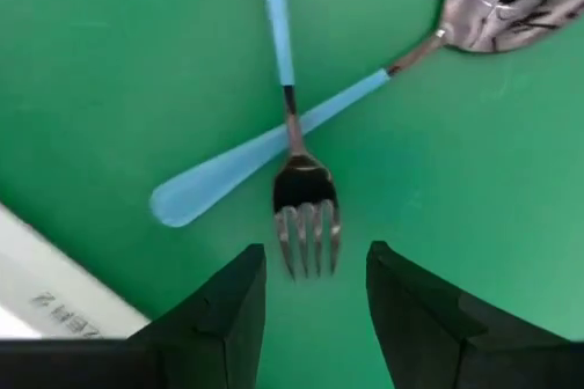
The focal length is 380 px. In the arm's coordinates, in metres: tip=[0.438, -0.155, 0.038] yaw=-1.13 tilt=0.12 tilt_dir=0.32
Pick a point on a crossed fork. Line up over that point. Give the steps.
Crossed fork: at (303, 208)
Going straight down, the gripper lands at: (303, 225)
Gap right in the image ~ 0.000 m
Gap up in the image ~ 0.007 m
Image right, in the arm's axes = (cos(yaw), sin(yaw)) = (cos(-1.13), sin(-1.13)) = (0.427, -0.904)
Image up, in the arm's axes = (-sin(yaw), cos(yaw)) = (0.904, 0.427)
Move = gap right * image right + gap up * image up = 0.000 * (0.427, -0.904) + 0.007 * (0.904, 0.427) = (0.006, 0.003) m
Target = tip + move = (0.438, -0.155) + (0.006, 0.003) = (0.444, -0.152) m
Distance to move = sqrt(0.006**2 + 0.003**2) = 0.007 m
Already lined up (within 0.02 m)? 0.007 < 0.02, so yes
